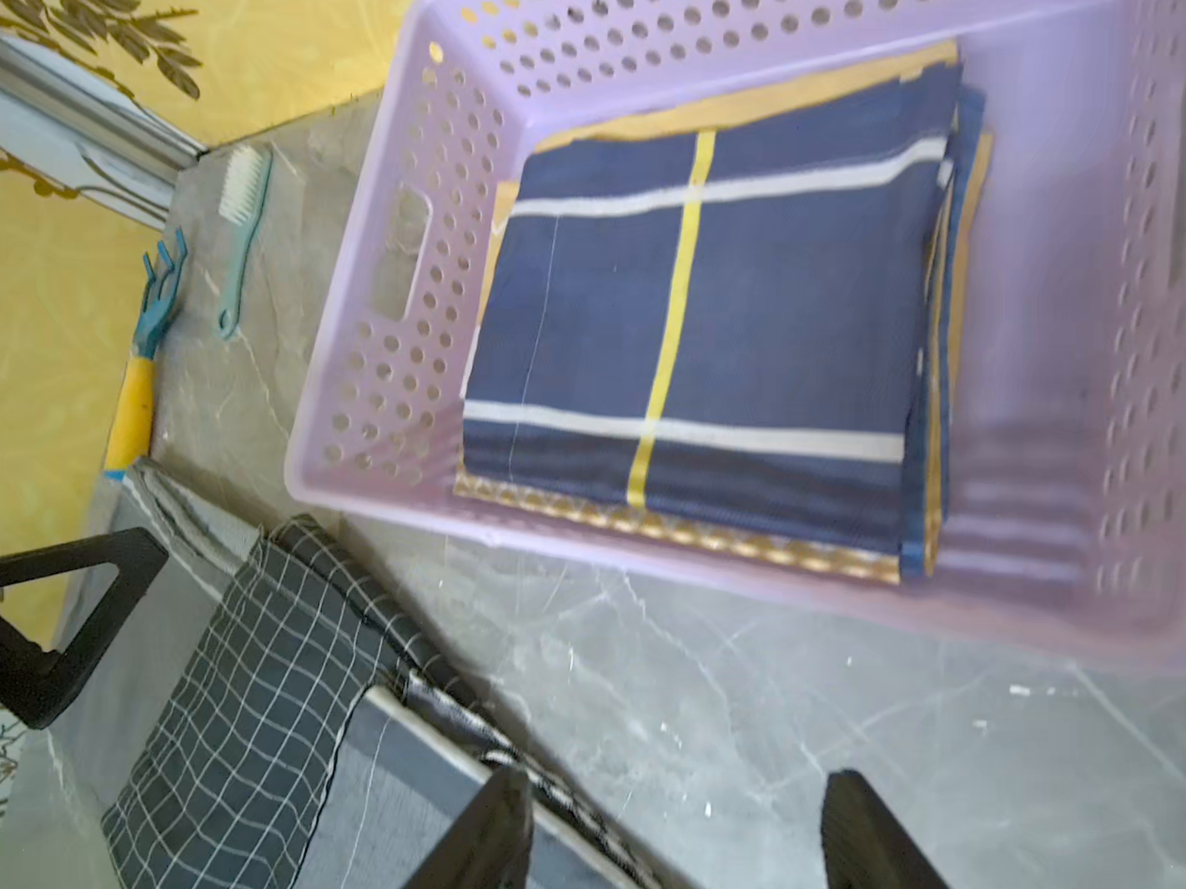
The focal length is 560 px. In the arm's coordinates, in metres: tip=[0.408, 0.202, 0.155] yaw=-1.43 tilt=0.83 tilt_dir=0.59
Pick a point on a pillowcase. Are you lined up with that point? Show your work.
Pillowcase: at (713, 323)
Spot straight below the gripper: (819, 709)
Gap right in the image: about -0.025 m
Gap up in the image: about 0.142 m
Image right, in the arm's axes = (cos(yaw), sin(yaw)) = (cos(-1.43), sin(-1.43)) = (0.140, -0.990)
Image up, in the arm's axes = (-sin(yaw), cos(yaw)) = (0.990, 0.140)
Move = gap right * image right + gap up * image up = -0.025 * (0.140, -0.990) + 0.142 * (0.990, 0.140) = (0.137, 0.045) m
Goal = tip + move = (0.408, 0.202) + (0.137, 0.045) = (0.545, 0.247) m
Length of the move = sqrt(0.137^2 + 0.045^2) = 0.144 m
Lined up (within 0.02 m)? 0.144 >= 0.02, so no
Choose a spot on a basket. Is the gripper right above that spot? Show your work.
Basket: at (1131, 323)
Spot straight below the gripper: (819, 709)
Gap right in the image: about 0.117 m
Gap up in the image: about 0.124 m
Image right, in the arm's axes = (cos(yaw), sin(yaw)) = (cos(-1.43), sin(-1.43)) = (0.140, -0.990)
Image up, in the arm's axes = (-sin(yaw), cos(yaw)) = (0.990, 0.140)
Move = gap right * image right + gap up * image up = 0.117 * (0.140, -0.990) + 0.124 * (0.990, 0.140) = (0.139, -0.098) m
Goal = tip + move = (0.408, 0.202) + (0.139, -0.098) = (0.547, 0.104) m
Length of the move = sqrt(0.139^2 + (-0.098)^2) = 0.170 m
Lined up (within 0.02 m)? 0.170 >= 0.02, so no
